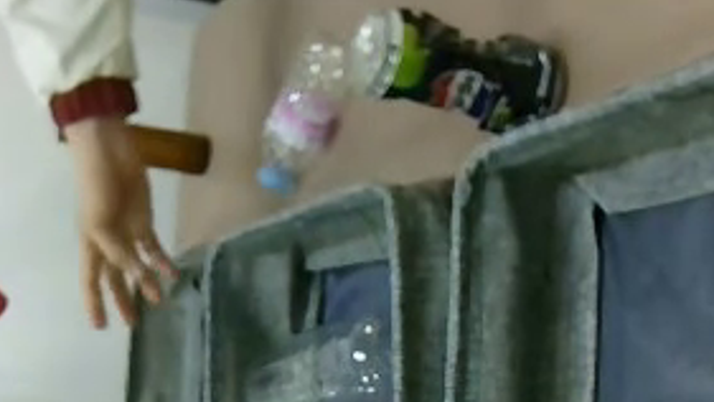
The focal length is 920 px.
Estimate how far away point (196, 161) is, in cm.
119.0
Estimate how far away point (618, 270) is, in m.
0.488
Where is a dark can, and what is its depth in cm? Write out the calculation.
Location: (509, 80)
Endpoints: (353, 44), (562, 99)
Span in the image = sqrt((562 - 353)^2 + (99 - 44)^2) = 216 px
Physical span: about 14.0 cm
Depth = focal length * physical span / span in the image = 920 * 14.0 / 216 = 59.6 cm
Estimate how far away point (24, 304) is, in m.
1.634
